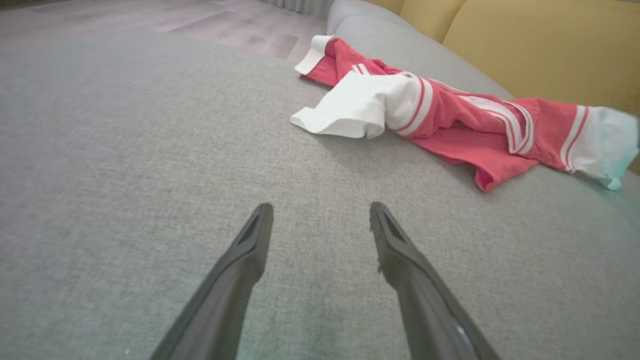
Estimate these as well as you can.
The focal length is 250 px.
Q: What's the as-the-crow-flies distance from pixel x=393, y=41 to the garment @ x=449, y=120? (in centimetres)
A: About 73.8 centimetres.
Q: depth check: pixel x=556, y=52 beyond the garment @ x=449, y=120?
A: Yes
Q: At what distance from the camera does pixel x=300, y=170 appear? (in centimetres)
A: About 17.8 centimetres.
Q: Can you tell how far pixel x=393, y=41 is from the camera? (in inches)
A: Close to 31.8 inches.
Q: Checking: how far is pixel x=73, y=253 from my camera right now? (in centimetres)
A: Looks like 11.2 centimetres.
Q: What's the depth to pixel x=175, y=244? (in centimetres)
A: It's 12.5 centimetres away.
